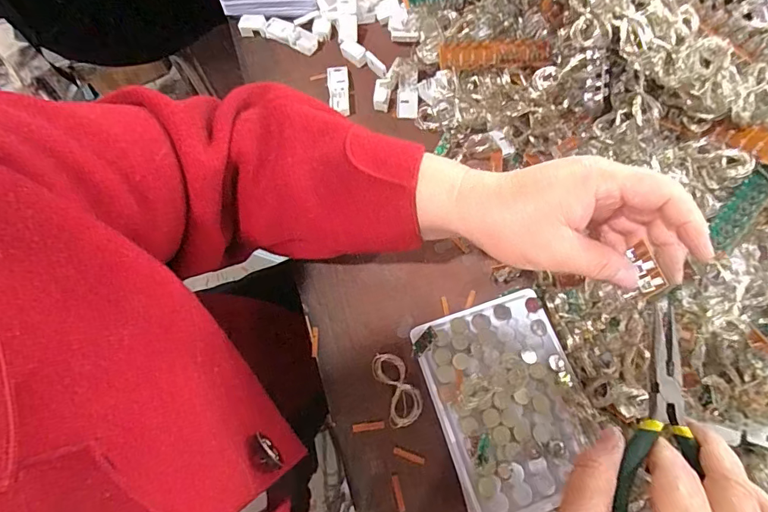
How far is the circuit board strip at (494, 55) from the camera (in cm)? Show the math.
Endpoints: (438, 57), (551, 52)
Real span ≈ 10.0 cm
Span in the image = √((551 - 438)² + (57 - 52)²) = 113 px
Focal length ≈ 460 px
Depth = focal length · real span / span in the image = 460 · 10.0 / 113 = 40.7 cm
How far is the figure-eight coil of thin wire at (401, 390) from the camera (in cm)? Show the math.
Endpoints: (384, 352), (409, 426)
Real span ≈ 5.5 cm
Span in the image = √((409 - 384)² + (426 - 352)²) = 78 px
Depth = focal length · real span / span in the image = 460 · 5.5 / 78 = 32.4 cm
